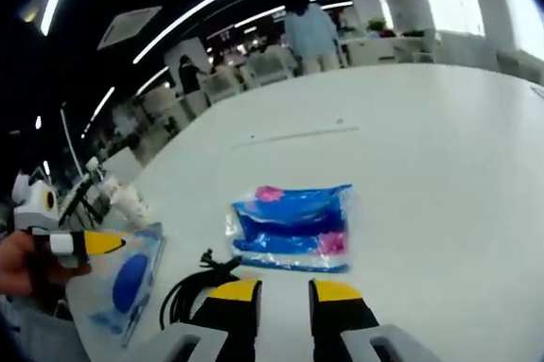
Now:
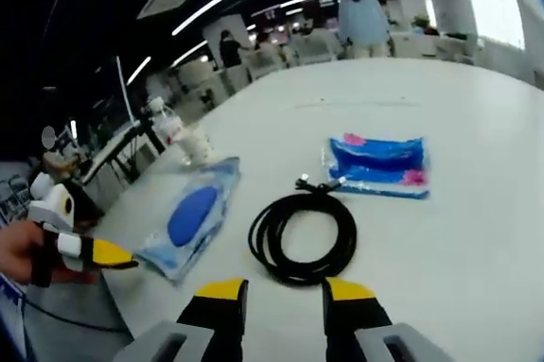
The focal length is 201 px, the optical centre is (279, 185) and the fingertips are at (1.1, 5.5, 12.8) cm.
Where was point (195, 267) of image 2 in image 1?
[134, 334]
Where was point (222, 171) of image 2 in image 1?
[150, 237]
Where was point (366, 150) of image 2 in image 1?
[274, 214]
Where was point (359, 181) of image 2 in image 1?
[267, 253]
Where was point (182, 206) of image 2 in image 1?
[122, 272]
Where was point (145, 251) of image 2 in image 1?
[98, 315]
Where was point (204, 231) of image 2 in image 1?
[137, 301]
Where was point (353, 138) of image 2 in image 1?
[269, 191]
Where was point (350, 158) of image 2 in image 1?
[256, 225]
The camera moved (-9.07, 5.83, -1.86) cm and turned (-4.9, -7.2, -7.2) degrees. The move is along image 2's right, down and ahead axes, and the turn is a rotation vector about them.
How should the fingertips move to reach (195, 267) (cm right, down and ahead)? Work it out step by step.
Same point in image 1: (134, 334)
Lens distortion: too large to triangulate
Depth ≈ 21.7 cm
Right of the camera ≈ -10.3 cm
Down from the camera ≈ 10.1 cm
From the fingertips = (right, down, depth) - fingertips = (-10.3, 10.1, 21.7) - (1.1, 5.5, 12.8) = (-11.4, 4.6, 8.9) cm
Would closing now pinch that exact spot? no
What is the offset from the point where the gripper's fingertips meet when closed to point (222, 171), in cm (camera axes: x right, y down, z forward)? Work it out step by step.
Same point in image 1: (150, 237)
Lens distortion: too large to triangulate
Depth ≈ 32.4 cm
Right of the camera ≈ -9.4 cm
Down from the camera ≈ -2.3 cm
From the fingertips = (right, down, depth) - fingertips = (-9.4, -2.3, 32.4) - (1.1, 5.5, 12.8) = (-10.5, -7.8, 19.6) cm
Would closing now pinch that exact spot? no
